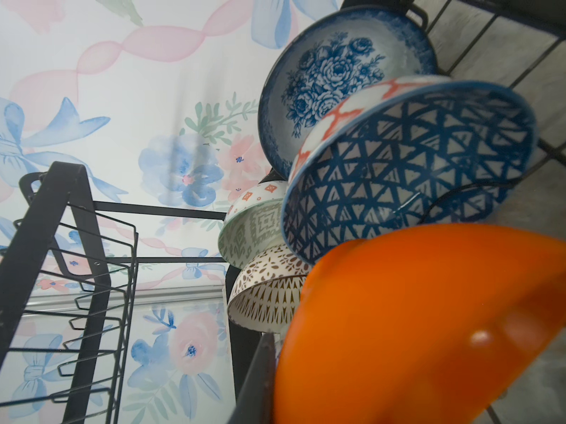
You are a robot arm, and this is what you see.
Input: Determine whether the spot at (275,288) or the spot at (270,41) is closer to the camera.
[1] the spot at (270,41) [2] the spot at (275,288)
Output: 2
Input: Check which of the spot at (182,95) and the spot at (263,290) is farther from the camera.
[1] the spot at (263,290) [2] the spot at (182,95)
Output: 2
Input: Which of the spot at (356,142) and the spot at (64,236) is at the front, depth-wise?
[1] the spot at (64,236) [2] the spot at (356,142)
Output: 2
